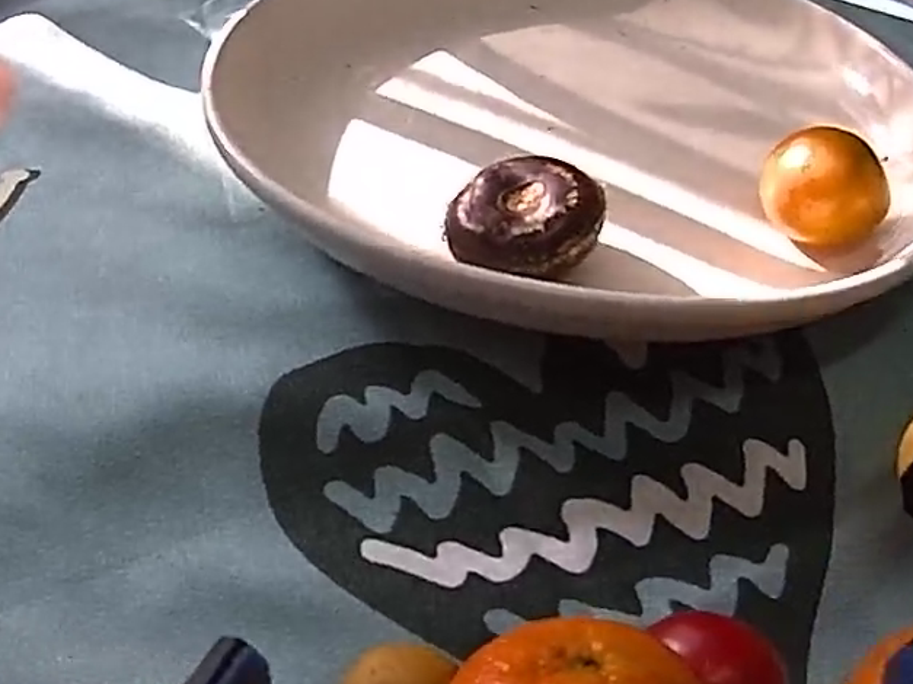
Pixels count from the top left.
Hit the white plate seen at (281, 121) from its left side, as seen in the image: would it move toward the picture's middle?
1. yes 2. no
1. yes
If the dark purple fruit seen at (526, 219) and the small orange fruit seen at (821, 188) traded places, would the small orange fruit seen at (821, 188) then be on the left or right of the dark purple fruit seen at (526, 219) in the photo?
1. left 2. right
1. left
Which way do you tap the small orange fruit seen at (821, 188), right or left in this view, to open the gap between it and the dark purple fruit seen at (526, 219)?
1. right 2. left
1. right
Measuring x from the photo's centre, increasing to the left, is the white plate seen at (281, 121)'s horizontal error negative or positive?
1. negative 2. positive
2. positive
